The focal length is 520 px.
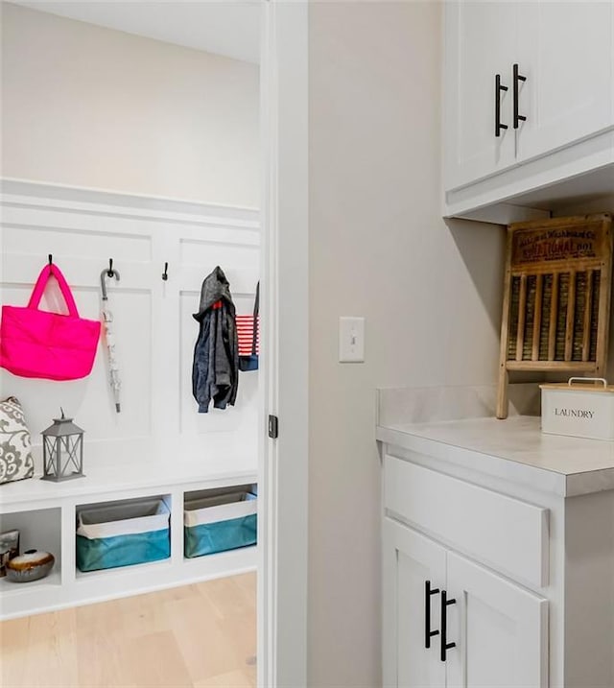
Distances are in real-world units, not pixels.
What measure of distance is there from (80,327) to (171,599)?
139cm

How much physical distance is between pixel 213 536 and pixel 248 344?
1049 mm

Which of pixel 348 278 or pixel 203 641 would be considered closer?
pixel 348 278

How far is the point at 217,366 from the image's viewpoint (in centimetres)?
286

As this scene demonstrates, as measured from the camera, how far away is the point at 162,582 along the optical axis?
2525mm

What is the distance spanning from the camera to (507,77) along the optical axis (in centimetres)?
130

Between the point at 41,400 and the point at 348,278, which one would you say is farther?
the point at 41,400

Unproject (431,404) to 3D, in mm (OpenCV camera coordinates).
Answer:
(354, 172, 1479)

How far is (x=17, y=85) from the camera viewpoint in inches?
102

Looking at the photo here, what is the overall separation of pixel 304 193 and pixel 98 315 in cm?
180

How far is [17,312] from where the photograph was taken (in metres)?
2.53

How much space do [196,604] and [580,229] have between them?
218cm

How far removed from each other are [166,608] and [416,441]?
1.69 m

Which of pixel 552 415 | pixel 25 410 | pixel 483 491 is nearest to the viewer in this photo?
pixel 483 491

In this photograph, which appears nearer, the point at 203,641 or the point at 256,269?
the point at 203,641

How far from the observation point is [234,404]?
3035mm

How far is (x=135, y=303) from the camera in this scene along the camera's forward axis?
9.27ft

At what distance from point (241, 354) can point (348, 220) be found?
67.2 inches

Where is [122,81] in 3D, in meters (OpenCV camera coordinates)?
(-1.00, -1.43, 2.82)

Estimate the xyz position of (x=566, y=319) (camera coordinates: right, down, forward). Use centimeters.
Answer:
(71, -7, 142)

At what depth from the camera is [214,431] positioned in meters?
3.02

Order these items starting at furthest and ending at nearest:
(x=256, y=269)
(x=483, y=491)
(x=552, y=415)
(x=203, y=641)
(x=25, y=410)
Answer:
(x=256, y=269)
(x=25, y=410)
(x=203, y=641)
(x=552, y=415)
(x=483, y=491)

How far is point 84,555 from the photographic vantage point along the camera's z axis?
241cm
